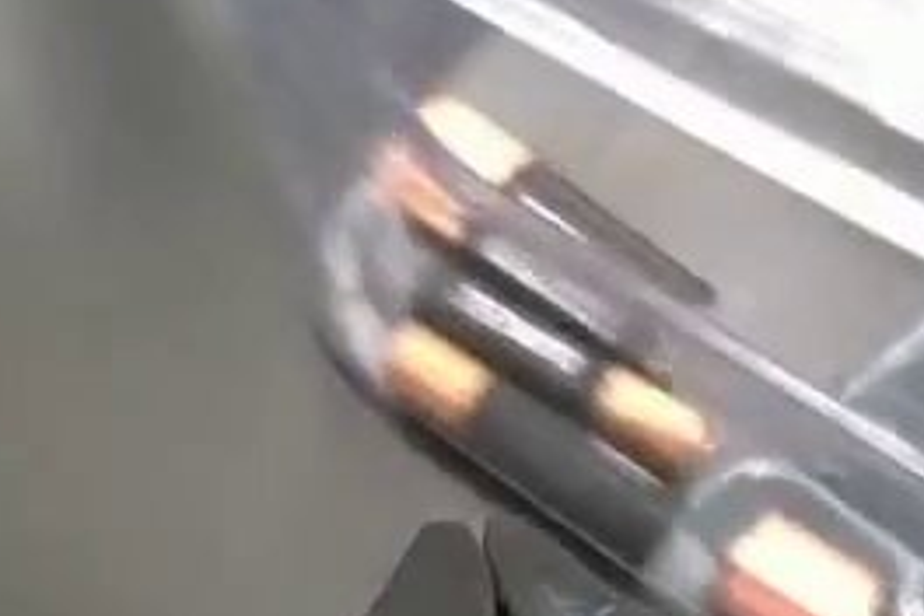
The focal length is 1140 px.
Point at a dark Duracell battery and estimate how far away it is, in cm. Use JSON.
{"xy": [488, 414], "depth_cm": 15.9}
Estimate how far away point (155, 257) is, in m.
0.186
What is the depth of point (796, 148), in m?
0.180
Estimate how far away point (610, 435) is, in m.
0.156
